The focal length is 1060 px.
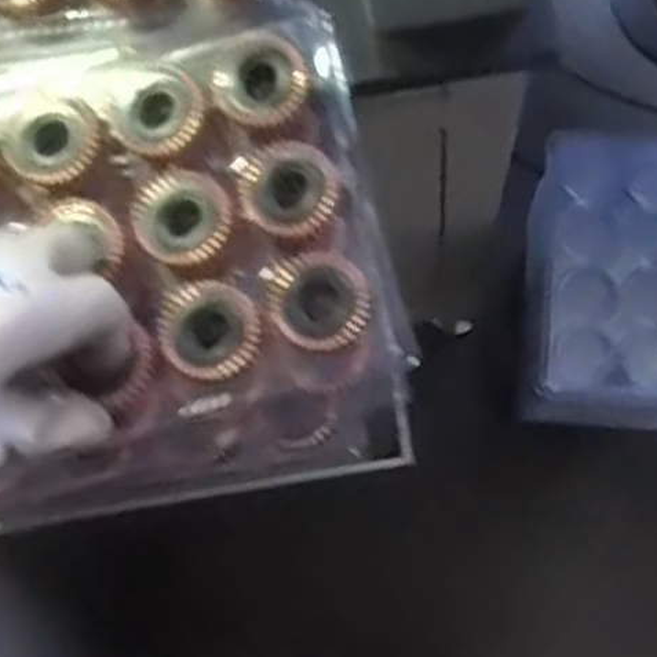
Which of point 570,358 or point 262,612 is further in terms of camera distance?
point 262,612

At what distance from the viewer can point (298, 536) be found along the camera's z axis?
147.7 cm

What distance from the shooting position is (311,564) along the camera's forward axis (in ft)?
4.859

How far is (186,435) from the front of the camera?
456 millimetres

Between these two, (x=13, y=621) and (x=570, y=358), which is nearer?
(x=570, y=358)

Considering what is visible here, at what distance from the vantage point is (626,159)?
31.40 inches

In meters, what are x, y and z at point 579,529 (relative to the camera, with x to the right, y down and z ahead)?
(0.326, 0.261, 1.384)

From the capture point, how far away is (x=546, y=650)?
4.542 ft

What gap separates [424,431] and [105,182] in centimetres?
101.7

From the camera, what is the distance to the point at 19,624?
1.419 meters

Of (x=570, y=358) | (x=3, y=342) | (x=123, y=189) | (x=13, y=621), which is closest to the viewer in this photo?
(x=3, y=342)

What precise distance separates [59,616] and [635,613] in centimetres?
75.6

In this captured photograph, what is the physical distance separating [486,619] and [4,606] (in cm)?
61.7

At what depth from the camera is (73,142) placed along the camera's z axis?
1.436 ft

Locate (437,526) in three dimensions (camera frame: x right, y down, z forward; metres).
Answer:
(0.147, 0.266, 1.448)

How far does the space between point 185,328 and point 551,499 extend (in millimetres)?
1055

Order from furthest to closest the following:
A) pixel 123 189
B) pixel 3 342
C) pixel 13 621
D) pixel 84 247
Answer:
pixel 13 621
pixel 123 189
pixel 84 247
pixel 3 342

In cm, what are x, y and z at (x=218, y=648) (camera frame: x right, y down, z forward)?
(-14.6, 42.7, 148.1)

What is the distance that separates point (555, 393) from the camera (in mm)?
767

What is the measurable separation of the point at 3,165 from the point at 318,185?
125 mm

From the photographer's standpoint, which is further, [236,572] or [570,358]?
[236,572]

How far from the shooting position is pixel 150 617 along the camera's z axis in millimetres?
1483

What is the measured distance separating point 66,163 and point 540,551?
1.105 m
